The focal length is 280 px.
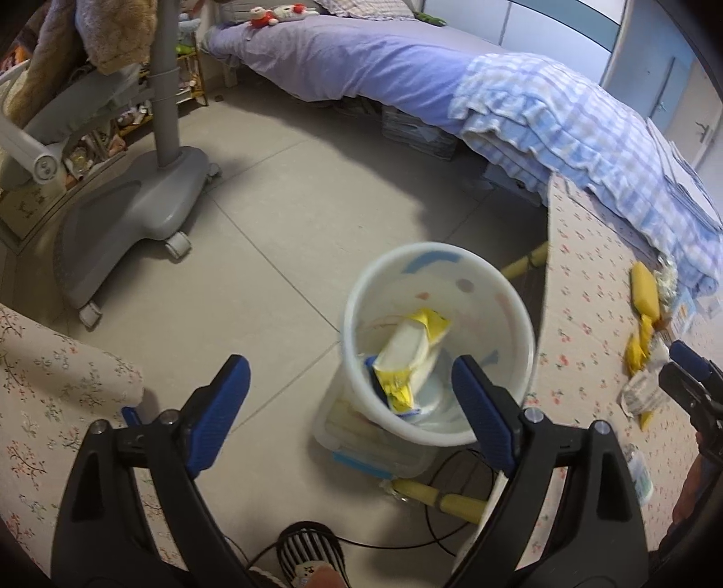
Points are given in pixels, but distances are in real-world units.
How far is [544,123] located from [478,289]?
353 mm

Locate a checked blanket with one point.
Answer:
(565,118)

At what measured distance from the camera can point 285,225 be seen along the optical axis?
0.665 meters

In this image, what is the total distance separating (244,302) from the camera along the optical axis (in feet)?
1.822

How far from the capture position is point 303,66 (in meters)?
0.707

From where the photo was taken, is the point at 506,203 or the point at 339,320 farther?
the point at 506,203

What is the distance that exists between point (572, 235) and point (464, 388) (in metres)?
0.348

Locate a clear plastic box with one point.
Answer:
(375, 448)

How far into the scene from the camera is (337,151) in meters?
0.837

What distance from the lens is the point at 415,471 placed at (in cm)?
31.0

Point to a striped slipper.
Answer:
(307,552)

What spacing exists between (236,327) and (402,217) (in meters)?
0.483

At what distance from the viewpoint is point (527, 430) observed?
0.063m

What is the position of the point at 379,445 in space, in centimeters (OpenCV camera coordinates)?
(3.9, 21.5, 32.7)

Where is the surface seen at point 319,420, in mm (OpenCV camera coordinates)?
(-41, 182, 342)

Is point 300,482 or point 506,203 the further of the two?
point 506,203

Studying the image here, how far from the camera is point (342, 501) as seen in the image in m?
0.377

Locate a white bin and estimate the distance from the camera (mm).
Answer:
(511,312), 248 mm

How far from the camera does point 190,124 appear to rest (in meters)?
0.966

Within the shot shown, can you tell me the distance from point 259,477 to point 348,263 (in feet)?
1.580

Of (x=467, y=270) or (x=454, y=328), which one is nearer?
(x=467, y=270)
